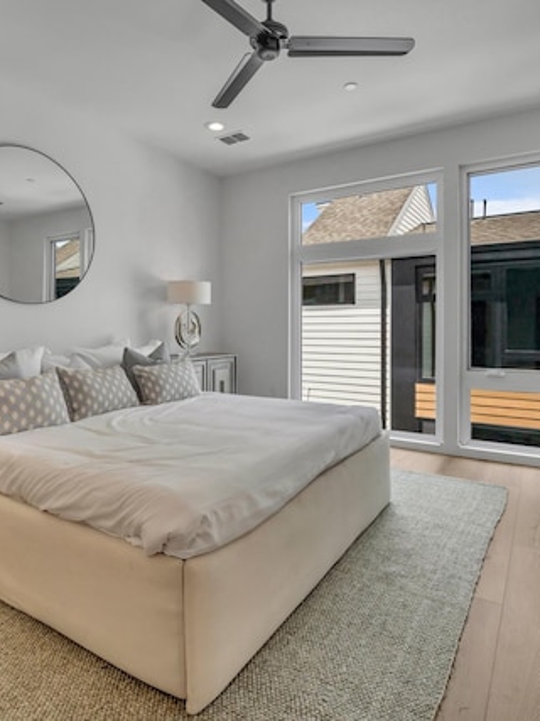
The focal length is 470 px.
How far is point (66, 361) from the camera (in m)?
3.203
